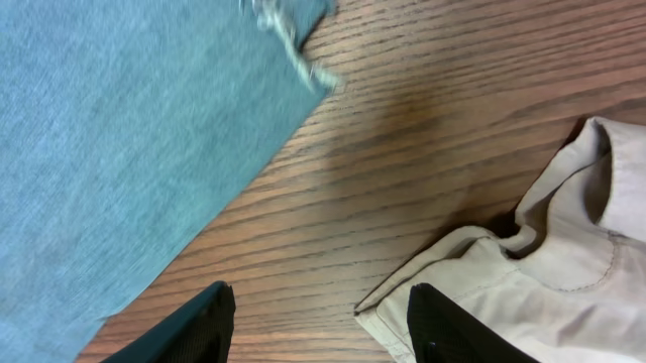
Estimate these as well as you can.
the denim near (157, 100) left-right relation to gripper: Left.
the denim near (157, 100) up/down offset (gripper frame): Up by 3.6 cm.
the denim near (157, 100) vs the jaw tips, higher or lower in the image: Higher.
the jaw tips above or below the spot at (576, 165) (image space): Below.
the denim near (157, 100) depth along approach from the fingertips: 11.3 cm.
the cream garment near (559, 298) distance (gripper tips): 13.7 cm.
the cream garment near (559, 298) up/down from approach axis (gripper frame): Down by 4.8 cm.
